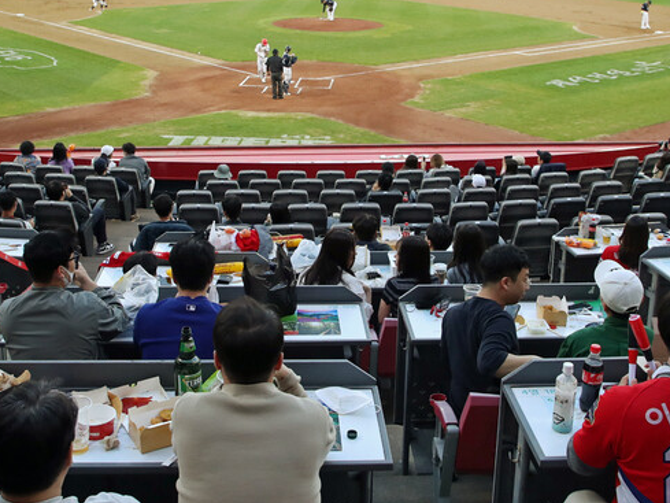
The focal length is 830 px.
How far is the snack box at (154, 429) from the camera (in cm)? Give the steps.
Endpoints: (151, 402), (151, 452)
Physical span: about 28.5 cm
Span in the image = 452 - 402 = 50 px
Distance from the camera = focal length * physical span / span in the image = 830 * 28.5 / 50 = 473.1 cm
